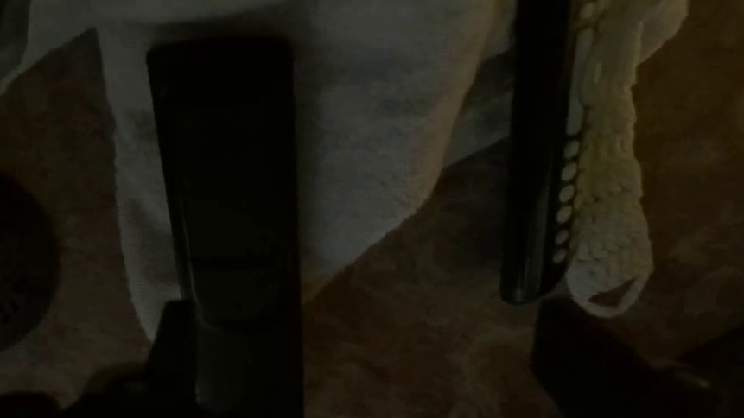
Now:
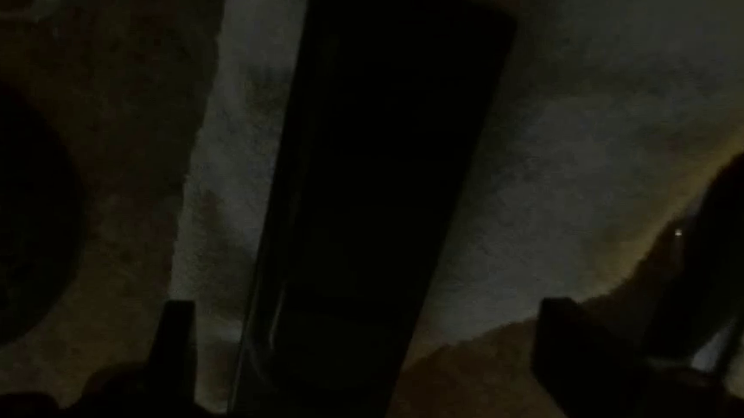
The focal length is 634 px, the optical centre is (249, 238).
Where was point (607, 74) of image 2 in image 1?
[353, 70]
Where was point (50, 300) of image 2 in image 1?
[46, 299]
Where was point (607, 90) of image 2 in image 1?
[356, 80]
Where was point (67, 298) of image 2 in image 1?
[59, 295]
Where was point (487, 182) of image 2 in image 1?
[312, 154]
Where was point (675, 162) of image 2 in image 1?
[414, 119]
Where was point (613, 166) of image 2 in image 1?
[378, 129]
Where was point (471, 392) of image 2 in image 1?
[384, 300]
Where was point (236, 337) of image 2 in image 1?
[180, 297]
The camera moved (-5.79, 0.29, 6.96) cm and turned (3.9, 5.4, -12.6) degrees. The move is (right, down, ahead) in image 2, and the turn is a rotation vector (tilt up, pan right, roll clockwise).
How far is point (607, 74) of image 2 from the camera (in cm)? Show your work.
Match in image 1: (353, 70)
Lens distortion: small
Without the rotation = (353, 70) rotated by (-3.9, -5.4, 12.6) degrees = (320, 136)
Shift in x = 320 - 607 = -287 px
Pixels from centre = 320 - 249 = 71 px
Depth = (focal length * move right - pixels from centre * move ahead) / shift = (634 * (-5.79) - 71 * 6.96) / (-287) = (-3670.86 - 494.16) / (-287) = -4165.02 / (-287) = 14.5 cm
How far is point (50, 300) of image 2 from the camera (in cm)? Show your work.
Match in image 1: (46, 299)
Lens distortion: small
Without the rotation = (46, 299) rotated by (-3.9, -5.4, 12.6) degrees = (-37, 291)
Shift in x = -37 - 50 = -87 px
Pixels from centre = -37 - 249 = -286 px
Depth = (focal length * move right - pixels from centre * move ahead) / shift = (634 * (-5.79) - (-286) * 6.96) / (-87) = (-3670.86 - (-1990.56)) / (-87) = -1680.3 / (-87) = 19.3 cm
